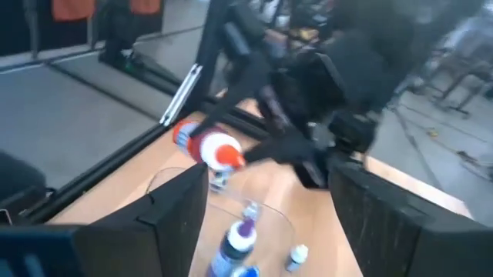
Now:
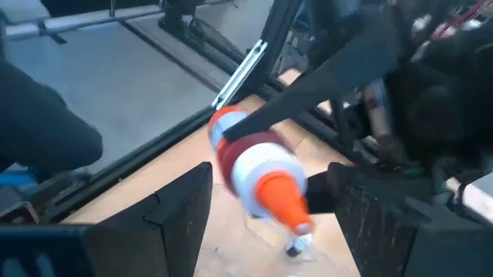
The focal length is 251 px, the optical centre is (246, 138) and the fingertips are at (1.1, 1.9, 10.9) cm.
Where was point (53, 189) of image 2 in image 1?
[24, 202]
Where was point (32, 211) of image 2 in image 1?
[9, 219]
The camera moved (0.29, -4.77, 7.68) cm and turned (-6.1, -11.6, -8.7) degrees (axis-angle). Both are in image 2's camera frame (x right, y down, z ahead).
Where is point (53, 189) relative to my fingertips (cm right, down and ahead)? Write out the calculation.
Same point in image 1: (24, 202)
Lens distortion: small
Corrected for the turn = (24, 202) rotated by (6.1, 11.6, 8.7) degrees = (100, 142)
Shift in x = 100 - 53 = 47 px
Pixels from centre = 100 - 246 = -146 px
Depth = (focal length * move right - pixels from centre * move ahead) / shift = (251 * 0.29 - (-146) * 7.68) / 47 = (72.79 - (-1121.28)) / 47 = 1194.07 / 47 = 25.4 cm
Right of the camera: about -19.8 cm
Down from the camera: about 5.3 cm
From the fingertips = (right, down, depth) - fingertips = (-19.8, 5.3, 25.4) - (1.1, 1.9, 10.9) = (-20.9, 3.4, 14.5) cm
Between the fingers? no
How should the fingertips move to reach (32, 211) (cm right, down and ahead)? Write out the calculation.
Same point in image 1: (9, 219)
Lens distortion: small
Corrected for the turn = (9, 219) rotated by (6.1, 11.6, 8.7) degrees = (88, 154)
Shift in y = 154 - 211 = -57 px
Pixels from centre = 154 - 138 = 16 px
Depth = (focal length * move down - pixels from centre * move ahead) / shift = (251 * (-4.77) - 16 * 7.68) / (-57) = (-1197.27 - 122.88) / (-57) = -1320.15 / (-57) = 23.2 cm
Right of the camera: about -20.0 cm
Down from the camera: about 6.9 cm
From the fingertips = (right, down, depth) - fingertips = (-20.0, 6.9, 23.2) - (1.1, 1.9, 10.9) = (-21.1, 5.0, 12.3) cm
Between the fingers? no
